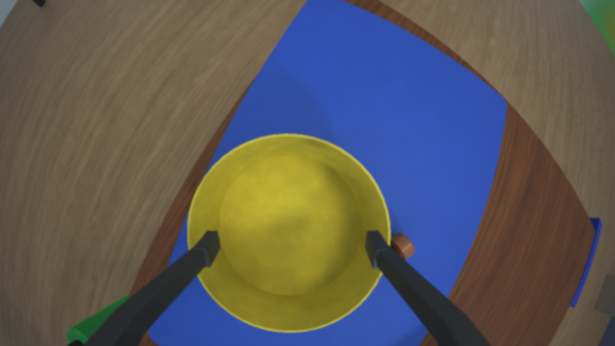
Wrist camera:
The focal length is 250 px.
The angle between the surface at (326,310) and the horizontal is 86 deg.
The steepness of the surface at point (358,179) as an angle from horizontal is 86 deg.
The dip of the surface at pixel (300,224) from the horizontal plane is 0 deg.
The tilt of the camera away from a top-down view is 5 deg.
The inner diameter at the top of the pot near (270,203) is 173 millimetres.
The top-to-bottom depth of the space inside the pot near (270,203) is 71 millimetres.
